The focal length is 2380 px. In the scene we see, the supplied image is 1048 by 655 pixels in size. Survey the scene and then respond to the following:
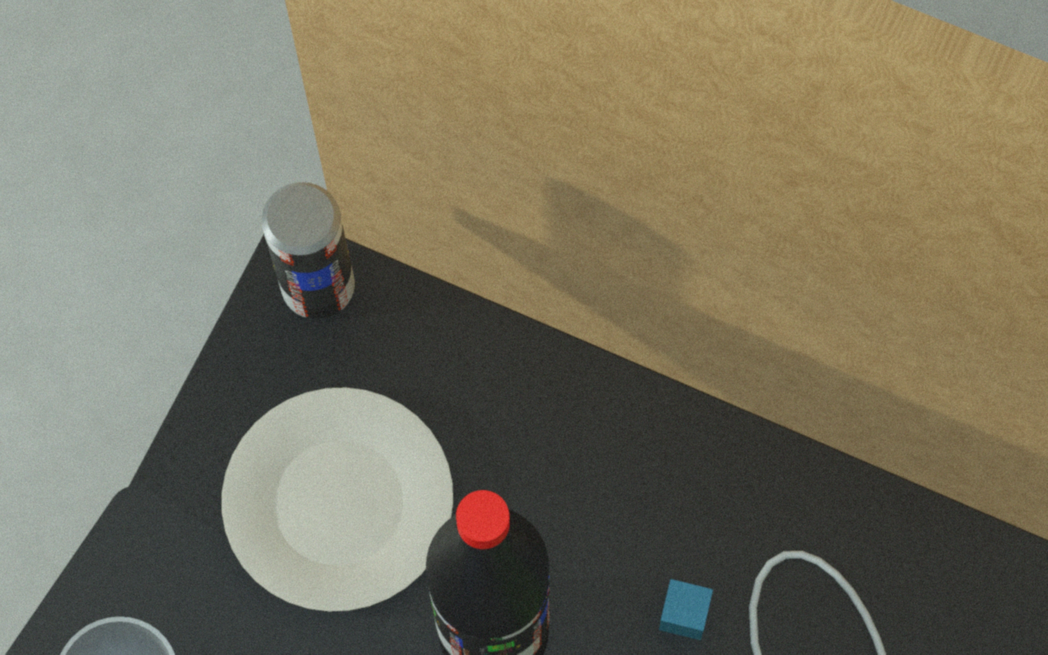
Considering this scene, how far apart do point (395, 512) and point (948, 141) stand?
50.7cm

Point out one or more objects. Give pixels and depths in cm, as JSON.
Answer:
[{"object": "bottle", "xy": [489, 580], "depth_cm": 141.7}, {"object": "can", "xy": [309, 250], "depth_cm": 159.3}]

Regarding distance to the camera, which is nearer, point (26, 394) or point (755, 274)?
point (755, 274)

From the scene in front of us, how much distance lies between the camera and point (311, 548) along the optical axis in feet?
5.427

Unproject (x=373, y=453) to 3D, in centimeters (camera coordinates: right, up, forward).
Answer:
(-10.6, -8.9, 167.7)

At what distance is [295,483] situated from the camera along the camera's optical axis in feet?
5.480

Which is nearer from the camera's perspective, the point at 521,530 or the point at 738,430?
the point at 521,530

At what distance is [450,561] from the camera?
142.6 centimetres

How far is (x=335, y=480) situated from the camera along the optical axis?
5.482ft

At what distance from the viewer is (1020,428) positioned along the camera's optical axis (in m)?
1.707

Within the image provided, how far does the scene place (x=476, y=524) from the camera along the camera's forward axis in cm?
135.3

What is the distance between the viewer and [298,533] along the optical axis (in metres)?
1.658

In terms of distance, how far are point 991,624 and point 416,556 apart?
398 millimetres

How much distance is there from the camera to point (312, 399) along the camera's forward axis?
1679 mm

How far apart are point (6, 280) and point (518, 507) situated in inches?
38.92

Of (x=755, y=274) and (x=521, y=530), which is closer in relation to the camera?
(x=521, y=530)

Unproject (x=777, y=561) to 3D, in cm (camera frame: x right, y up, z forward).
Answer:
(17.5, -16.2, 164.8)

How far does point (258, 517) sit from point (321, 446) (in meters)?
0.068
